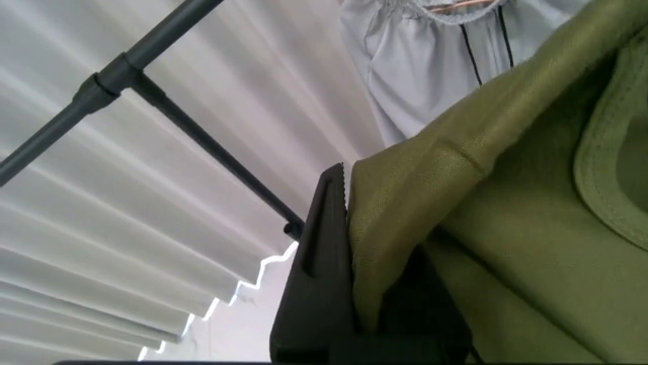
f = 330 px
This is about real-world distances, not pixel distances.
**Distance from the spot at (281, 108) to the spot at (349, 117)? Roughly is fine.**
26 centimeters

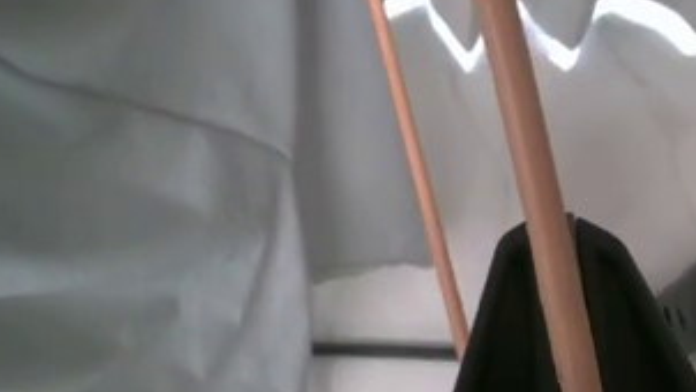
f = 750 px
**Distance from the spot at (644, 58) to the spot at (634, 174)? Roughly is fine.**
21 centimeters

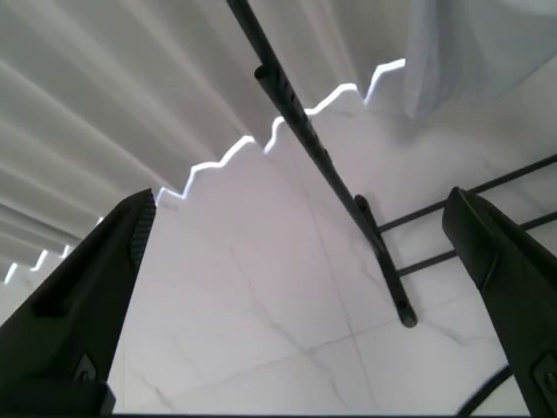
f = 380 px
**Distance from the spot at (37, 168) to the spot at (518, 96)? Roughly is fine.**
159 centimeters

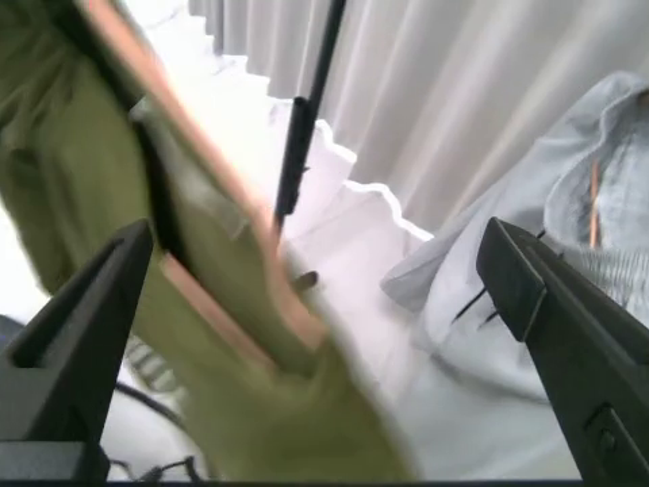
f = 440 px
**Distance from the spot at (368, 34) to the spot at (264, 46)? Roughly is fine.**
57 centimeters

